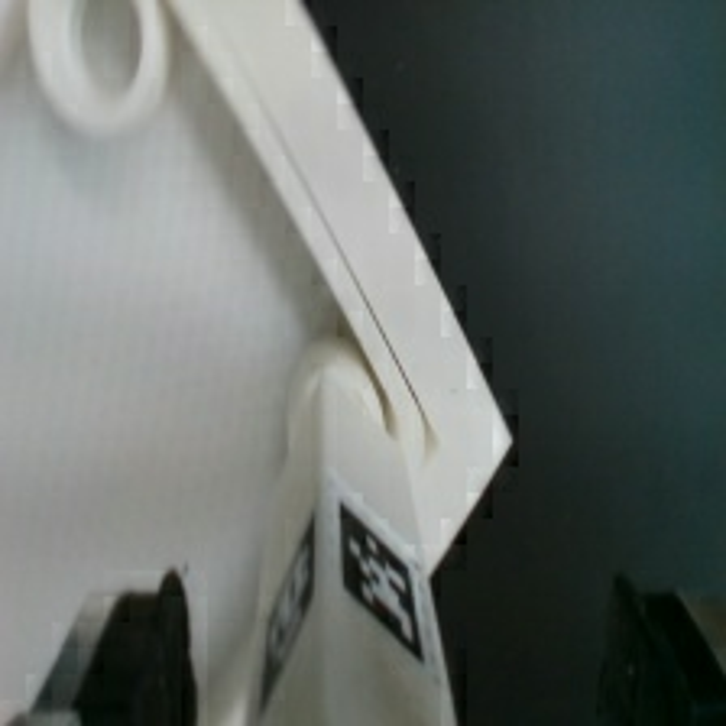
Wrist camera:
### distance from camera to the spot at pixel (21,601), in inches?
~7.4 inches

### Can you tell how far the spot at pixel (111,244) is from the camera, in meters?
~0.177 meters

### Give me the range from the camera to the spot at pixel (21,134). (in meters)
~0.167 meters

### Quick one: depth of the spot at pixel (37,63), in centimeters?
~14.3 centimeters

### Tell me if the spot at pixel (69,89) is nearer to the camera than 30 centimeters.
yes

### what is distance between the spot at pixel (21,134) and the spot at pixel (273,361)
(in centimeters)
~9.2 centimeters

